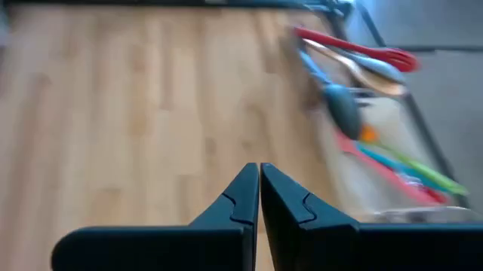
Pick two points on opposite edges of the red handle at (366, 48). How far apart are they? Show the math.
Physical size ≈ 28.0 cm
Edges: (299, 26), (417, 66)
Apparent size = √((417 − 299)² + (66 − 26)²) = 125 px
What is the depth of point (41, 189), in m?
0.372
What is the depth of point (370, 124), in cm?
48.9
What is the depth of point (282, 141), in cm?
47.0
